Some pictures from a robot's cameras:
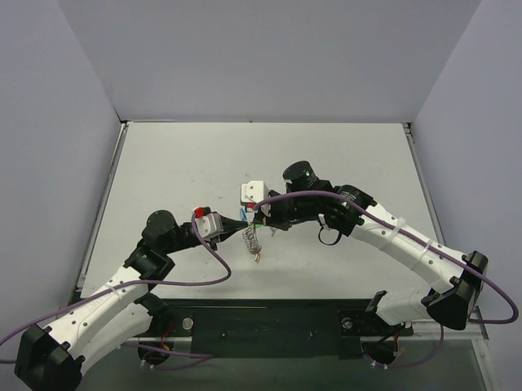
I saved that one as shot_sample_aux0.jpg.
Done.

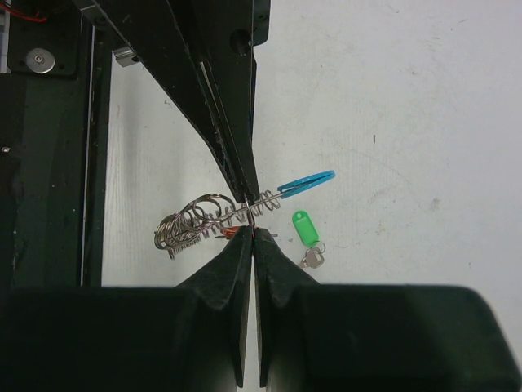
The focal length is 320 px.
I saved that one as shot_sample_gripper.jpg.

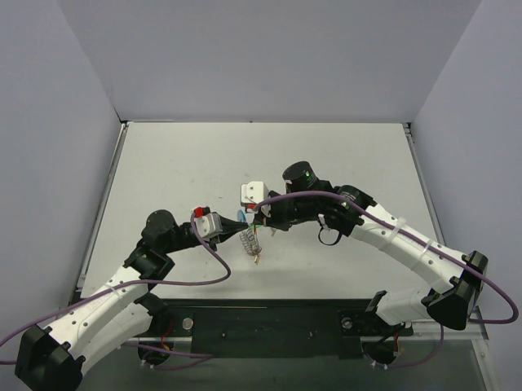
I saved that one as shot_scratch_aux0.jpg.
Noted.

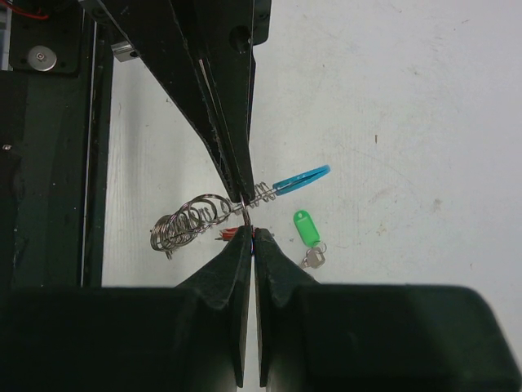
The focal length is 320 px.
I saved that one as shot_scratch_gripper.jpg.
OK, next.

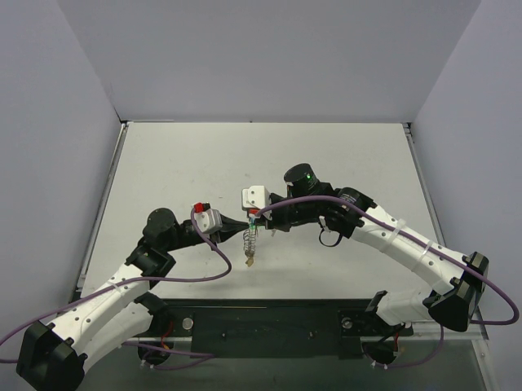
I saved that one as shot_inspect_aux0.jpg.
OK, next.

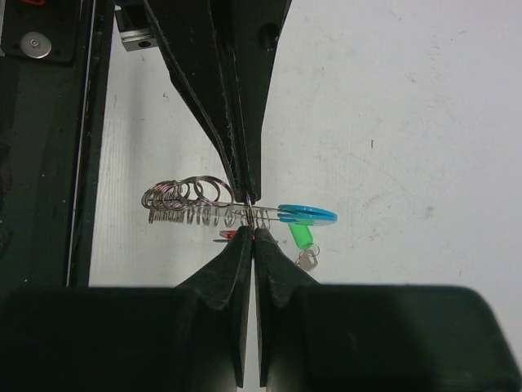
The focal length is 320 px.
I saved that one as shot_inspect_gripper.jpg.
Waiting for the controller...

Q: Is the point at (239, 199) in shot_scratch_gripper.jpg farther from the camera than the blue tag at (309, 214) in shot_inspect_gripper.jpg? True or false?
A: false
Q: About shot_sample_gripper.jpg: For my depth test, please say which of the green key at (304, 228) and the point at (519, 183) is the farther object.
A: the point at (519, 183)
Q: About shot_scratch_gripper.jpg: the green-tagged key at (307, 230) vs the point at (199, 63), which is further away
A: the green-tagged key at (307, 230)
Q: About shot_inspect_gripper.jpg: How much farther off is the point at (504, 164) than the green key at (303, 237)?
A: around 0.097m
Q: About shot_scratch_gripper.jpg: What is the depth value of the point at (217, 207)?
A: around 0.184m
